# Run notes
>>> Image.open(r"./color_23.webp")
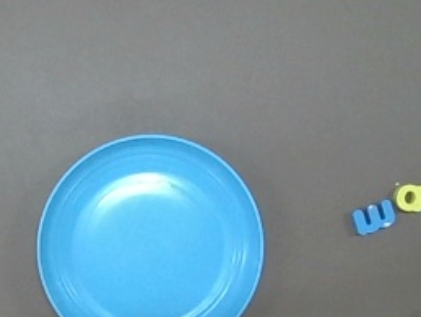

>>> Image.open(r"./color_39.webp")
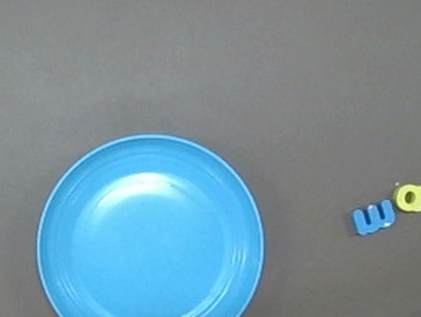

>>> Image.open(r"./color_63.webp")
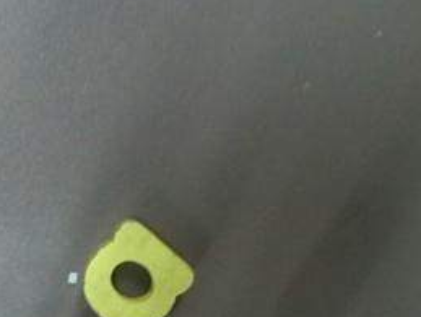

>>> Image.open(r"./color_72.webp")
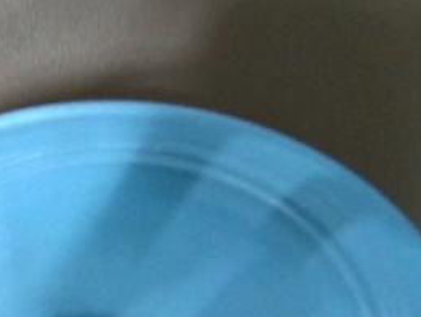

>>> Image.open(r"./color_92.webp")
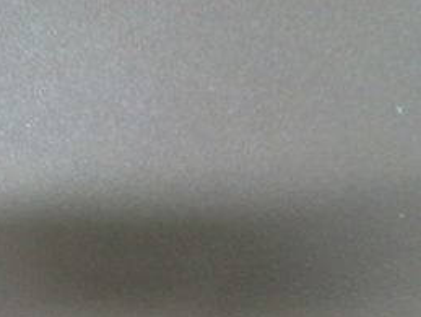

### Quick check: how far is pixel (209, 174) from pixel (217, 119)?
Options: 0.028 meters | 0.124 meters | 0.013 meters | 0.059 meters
0.013 meters

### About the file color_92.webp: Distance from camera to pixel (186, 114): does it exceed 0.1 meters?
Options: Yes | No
Yes

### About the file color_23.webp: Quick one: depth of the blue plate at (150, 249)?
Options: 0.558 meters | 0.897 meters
0.558 meters

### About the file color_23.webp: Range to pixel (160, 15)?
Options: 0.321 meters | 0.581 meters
0.581 meters

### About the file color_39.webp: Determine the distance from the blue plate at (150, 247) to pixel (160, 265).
0.018 meters

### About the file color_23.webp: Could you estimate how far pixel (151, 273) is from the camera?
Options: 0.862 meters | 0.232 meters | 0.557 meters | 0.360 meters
0.557 meters

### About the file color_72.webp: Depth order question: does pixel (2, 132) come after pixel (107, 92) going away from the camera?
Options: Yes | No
No

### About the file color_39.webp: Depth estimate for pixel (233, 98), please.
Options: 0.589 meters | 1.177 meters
0.589 meters

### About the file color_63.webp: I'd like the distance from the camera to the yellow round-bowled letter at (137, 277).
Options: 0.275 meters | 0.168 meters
0.168 meters

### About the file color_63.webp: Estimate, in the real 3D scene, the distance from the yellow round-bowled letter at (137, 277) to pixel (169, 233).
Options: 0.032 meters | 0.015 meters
0.015 meters

